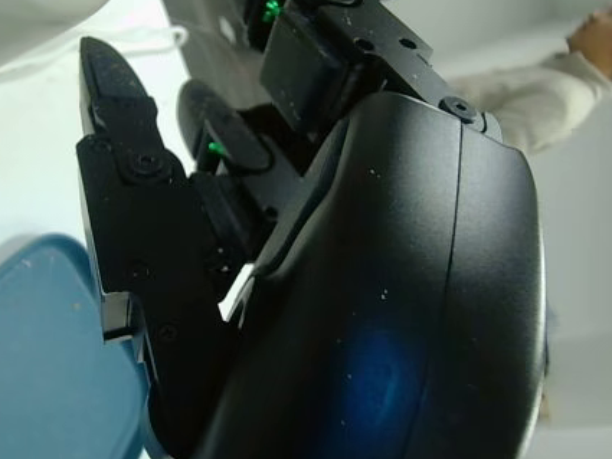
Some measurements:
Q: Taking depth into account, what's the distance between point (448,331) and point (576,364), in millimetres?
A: 4166 mm
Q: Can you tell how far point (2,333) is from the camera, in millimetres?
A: 208 mm
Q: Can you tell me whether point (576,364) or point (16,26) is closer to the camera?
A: point (16,26)
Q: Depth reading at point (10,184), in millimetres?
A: 233 mm
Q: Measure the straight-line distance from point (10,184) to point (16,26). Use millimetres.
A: 189 mm
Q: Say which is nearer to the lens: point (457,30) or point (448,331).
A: point (448,331)
